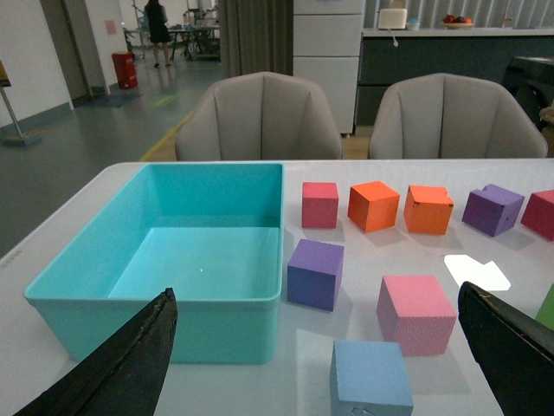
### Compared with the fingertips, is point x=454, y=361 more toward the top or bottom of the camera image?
Bottom

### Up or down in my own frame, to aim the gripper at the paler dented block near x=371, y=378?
Down

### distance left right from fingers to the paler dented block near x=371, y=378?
Right 7.0cm

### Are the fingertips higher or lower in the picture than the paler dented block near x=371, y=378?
Higher

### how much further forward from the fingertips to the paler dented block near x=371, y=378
10.0cm

